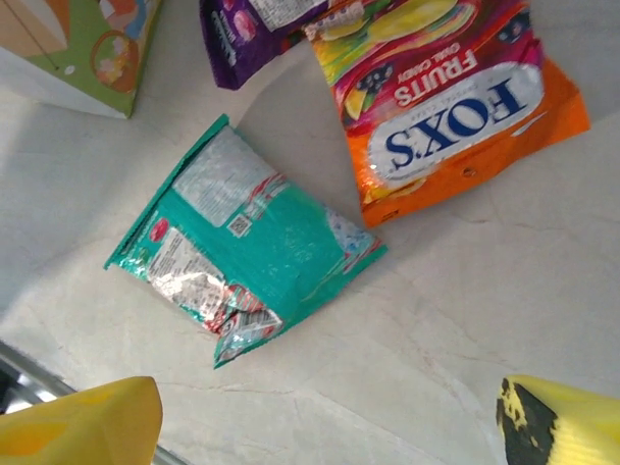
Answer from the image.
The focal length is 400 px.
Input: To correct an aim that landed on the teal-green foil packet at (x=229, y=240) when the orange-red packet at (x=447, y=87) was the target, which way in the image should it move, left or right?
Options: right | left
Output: right
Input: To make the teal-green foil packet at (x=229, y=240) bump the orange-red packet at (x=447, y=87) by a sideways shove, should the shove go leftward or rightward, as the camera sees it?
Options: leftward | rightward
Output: rightward
